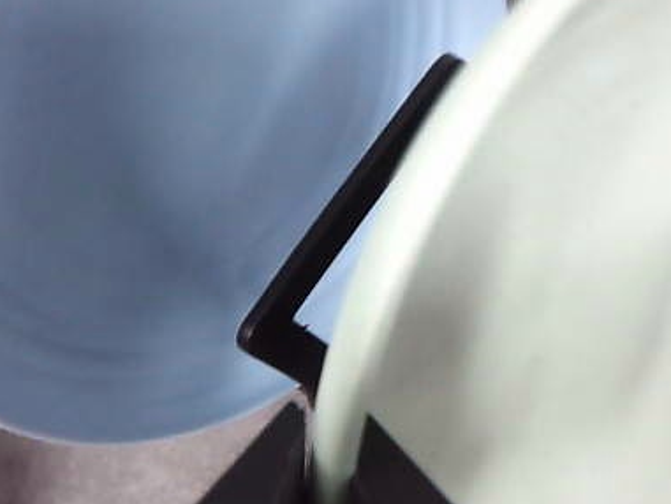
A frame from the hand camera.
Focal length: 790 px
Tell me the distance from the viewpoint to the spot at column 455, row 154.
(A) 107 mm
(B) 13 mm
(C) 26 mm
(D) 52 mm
A
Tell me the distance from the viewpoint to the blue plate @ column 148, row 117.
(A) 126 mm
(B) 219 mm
B
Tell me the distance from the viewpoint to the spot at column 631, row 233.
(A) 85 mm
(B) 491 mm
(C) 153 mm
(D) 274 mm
C
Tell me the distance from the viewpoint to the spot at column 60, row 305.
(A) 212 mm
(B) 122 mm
A
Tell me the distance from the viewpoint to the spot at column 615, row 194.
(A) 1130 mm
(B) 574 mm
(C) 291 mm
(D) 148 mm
D
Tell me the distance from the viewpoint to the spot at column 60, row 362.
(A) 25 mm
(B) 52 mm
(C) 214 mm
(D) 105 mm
C
